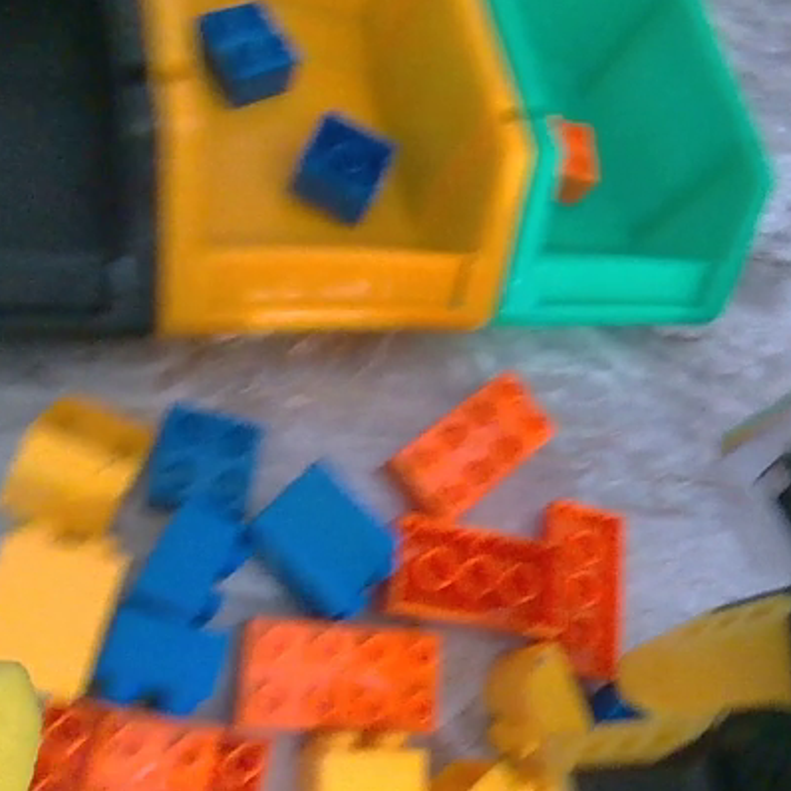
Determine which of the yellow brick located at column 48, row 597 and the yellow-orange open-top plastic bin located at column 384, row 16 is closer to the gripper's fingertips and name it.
The yellow brick
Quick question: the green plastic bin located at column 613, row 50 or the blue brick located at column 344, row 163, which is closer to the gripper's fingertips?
The blue brick
